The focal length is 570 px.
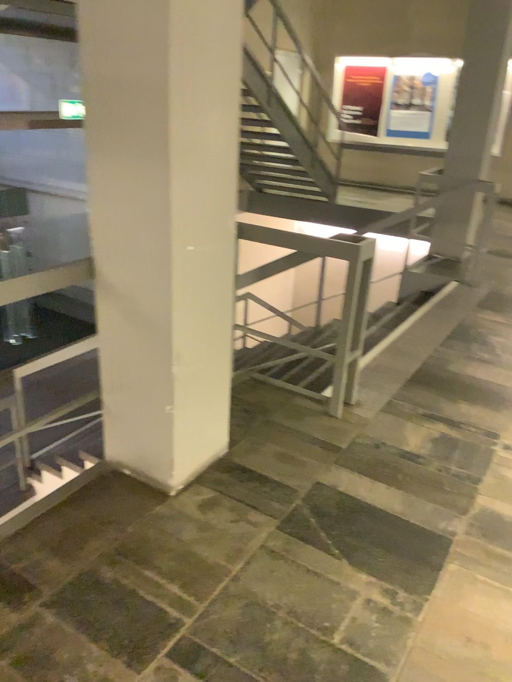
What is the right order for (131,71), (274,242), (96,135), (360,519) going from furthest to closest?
(274,242), (360,519), (96,135), (131,71)

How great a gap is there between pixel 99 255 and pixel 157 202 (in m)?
0.31

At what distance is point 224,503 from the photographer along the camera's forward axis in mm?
2232

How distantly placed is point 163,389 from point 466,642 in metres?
1.27

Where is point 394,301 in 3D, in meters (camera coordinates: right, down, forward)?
(1.18, -0.28, 4.80)

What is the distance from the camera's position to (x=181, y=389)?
7.21ft

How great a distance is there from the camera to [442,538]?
82.9 inches

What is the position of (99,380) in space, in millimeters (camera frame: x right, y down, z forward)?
(-597, 181, 2168)

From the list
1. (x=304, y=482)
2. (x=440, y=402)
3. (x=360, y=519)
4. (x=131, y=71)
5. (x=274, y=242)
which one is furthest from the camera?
(x=440, y=402)

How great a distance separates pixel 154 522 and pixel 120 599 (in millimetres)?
361

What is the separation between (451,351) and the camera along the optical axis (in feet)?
12.2

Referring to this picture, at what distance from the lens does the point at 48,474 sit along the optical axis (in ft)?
15.4

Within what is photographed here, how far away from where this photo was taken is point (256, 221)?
275cm

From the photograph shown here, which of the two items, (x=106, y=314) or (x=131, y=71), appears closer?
(x=131, y=71)

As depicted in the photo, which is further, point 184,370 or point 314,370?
point 314,370

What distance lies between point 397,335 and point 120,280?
2.47m

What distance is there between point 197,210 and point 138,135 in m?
0.36

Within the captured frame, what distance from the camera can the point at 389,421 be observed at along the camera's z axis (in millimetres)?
2885

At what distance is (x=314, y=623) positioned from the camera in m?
1.74

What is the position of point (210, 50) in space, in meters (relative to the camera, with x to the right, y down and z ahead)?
(-0.14, -0.91, 1.83)

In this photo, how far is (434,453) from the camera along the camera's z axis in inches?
104

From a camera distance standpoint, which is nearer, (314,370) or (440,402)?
(440,402)

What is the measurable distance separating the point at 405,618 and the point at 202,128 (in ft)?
5.65
